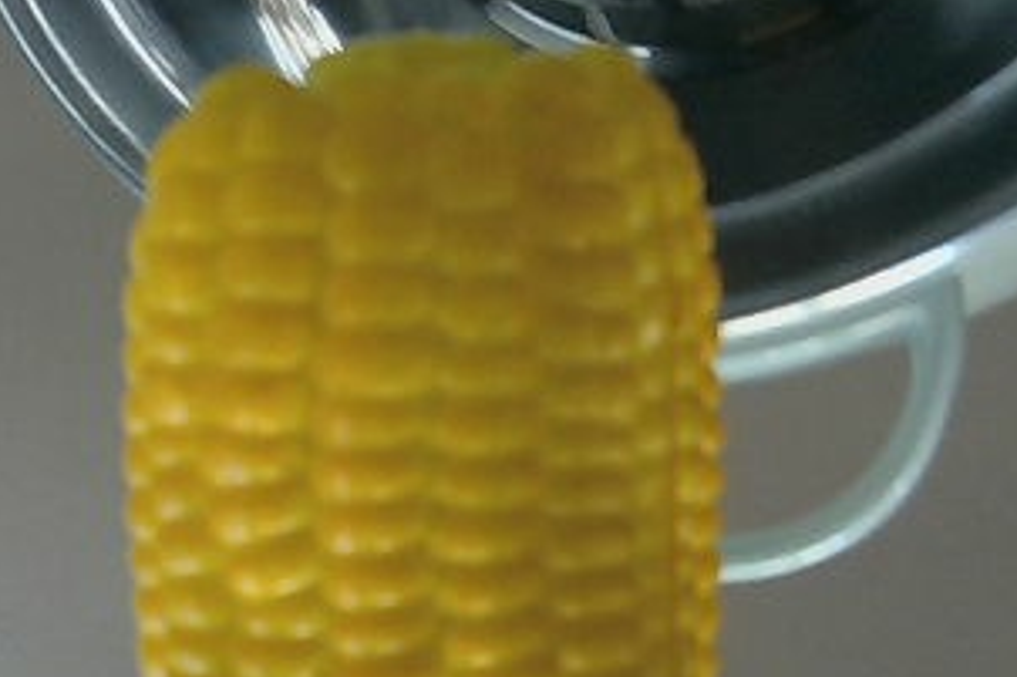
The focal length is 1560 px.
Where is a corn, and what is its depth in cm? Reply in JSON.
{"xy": [425, 436], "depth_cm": 12.1}
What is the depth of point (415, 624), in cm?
12.2
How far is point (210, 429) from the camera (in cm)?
12.4
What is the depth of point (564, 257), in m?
0.12
